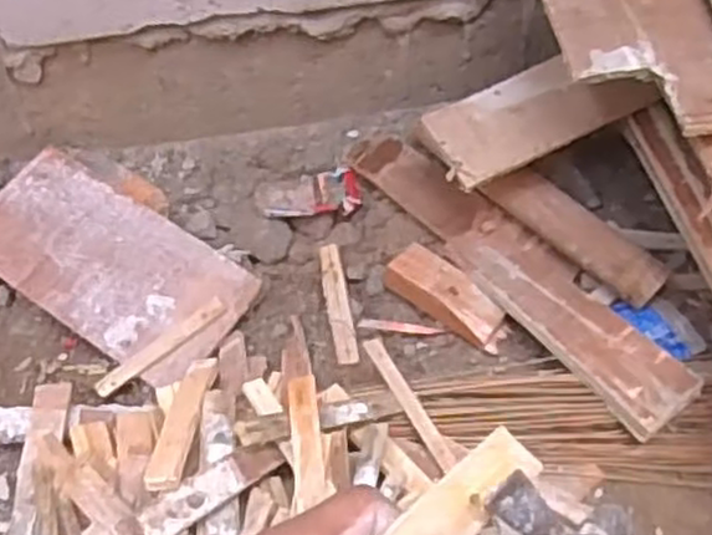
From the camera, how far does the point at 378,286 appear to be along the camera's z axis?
3.419 ft

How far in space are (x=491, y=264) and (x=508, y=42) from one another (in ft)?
1.001

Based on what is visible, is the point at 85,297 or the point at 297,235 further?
the point at 297,235

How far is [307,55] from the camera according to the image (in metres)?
1.071

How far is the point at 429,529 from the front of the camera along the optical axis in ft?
1.120

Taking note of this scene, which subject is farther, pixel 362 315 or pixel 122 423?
pixel 362 315

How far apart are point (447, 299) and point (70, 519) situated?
0.461 metres

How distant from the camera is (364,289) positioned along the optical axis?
1.038 m

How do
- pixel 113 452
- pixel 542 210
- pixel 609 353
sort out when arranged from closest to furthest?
pixel 113 452 → pixel 609 353 → pixel 542 210

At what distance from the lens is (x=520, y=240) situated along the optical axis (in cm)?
106.8

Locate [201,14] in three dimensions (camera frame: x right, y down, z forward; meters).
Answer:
(-0.175, -0.288, 0.994)

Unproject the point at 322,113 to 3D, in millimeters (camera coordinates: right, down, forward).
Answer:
(-44, -201, 1143)

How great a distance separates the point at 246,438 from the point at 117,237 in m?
0.370

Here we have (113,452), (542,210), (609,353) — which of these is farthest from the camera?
(542,210)

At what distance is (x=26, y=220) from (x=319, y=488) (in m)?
0.500

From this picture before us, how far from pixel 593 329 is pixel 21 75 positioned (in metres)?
0.710

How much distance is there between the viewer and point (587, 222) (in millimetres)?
1018

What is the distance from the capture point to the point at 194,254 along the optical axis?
3.320 feet

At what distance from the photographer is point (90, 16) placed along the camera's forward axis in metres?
0.966

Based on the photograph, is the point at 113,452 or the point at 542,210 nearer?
the point at 113,452

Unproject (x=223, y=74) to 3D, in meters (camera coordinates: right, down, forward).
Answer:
(-0.163, -0.237, 1.073)

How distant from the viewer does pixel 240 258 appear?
105.5cm

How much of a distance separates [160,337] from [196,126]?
0.313 m
